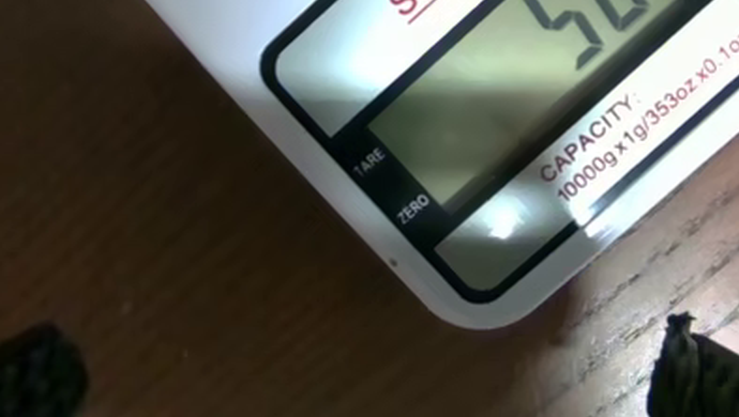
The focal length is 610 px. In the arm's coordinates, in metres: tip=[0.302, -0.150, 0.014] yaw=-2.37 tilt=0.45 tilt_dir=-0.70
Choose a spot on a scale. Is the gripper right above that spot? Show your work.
Scale: pixel (503, 4)
Where the gripper would land: (373, 325)
Gap right in the picture: about 0.020 m
Gap up in the picture: about 0.058 m
Picture right, in the arm's axes = (cos(yaw), sin(yaw)) = (cos(-2.37), sin(-2.37)) = (-0.717, -0.697)
Picture up, in the arm's axes = (-sin(yaw), cos(yaw)) = (0.697, -0.717)
Move = gap right * picture right + gap up * picture up = 0.020 * (-0.717, -0.697) + 0.058 * (0.697, -0.717) = (0.026, -0.056) m
New position = tip + move = (0.302, -0.150) + (0.026, -0.056) = (0.328, -0.206) m
Length of the move = sqrt(0.026^2 + (-0.056)^2) = 0.062 m
Lined up (within 0.02 m)? 0.062 >= 0.02, so no
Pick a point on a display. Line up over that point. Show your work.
Display: pixel (511, 77)
Where the gripper would land: (373, 325)
Gap right in the picture: about 0.022 m
Gap up in the picture: about 0.047 m
Picture right, in the arm's axes = (cos(yaw), sin(yaw)) = (cos(-2.37), sin(-2.37)) = (-0.717, -0.697)
Picture up, in the arm's axes = (-sin(yaw), cos(yaw)) = (0.697, -0.717)
Move = gap right * picture right + gap up * picture up = 0.022 * (-0.717, -0.697) + 0.047 * (0.697, -0.717) = (0.017, -0.049) m
New position = tip + move = (0.302, -0.150) + (0.017, -0.049) = (0.319, -0.199) m
Length of the move = sqrt(0.017^2 + (-0.049)^2) = 0.052 m
Lined up to begin with (within 0.02 m)? 0.052 >= 0.02, so no
